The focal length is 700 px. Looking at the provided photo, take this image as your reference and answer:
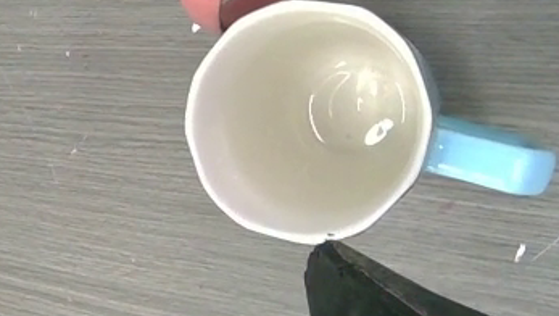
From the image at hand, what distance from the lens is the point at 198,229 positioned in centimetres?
37.8

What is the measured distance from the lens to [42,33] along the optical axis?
0.392 m

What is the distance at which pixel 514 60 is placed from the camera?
1.081ft

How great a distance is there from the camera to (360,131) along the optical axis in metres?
0.326

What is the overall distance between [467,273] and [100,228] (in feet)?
0.636

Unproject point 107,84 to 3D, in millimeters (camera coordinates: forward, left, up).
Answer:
(384, 97, 42)

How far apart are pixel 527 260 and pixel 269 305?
4.77 inches

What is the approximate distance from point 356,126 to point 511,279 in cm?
9.7

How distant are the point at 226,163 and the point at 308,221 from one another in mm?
37

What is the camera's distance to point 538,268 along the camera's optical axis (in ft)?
1.102

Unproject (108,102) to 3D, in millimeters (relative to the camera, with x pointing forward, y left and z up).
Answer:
(385, 96, 32)

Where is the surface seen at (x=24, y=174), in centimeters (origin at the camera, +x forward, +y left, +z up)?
(40.6, 15.5, -1.0)

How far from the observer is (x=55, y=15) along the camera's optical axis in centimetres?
38.9

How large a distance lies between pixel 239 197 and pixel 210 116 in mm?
31

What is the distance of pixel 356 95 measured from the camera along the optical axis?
0.326 meters

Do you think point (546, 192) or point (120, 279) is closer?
point (546, 192)

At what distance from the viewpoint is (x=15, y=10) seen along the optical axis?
1.299ft

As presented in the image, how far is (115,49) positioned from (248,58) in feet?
0.484

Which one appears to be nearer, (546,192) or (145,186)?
(546,192)

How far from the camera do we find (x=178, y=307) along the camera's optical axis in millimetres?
387
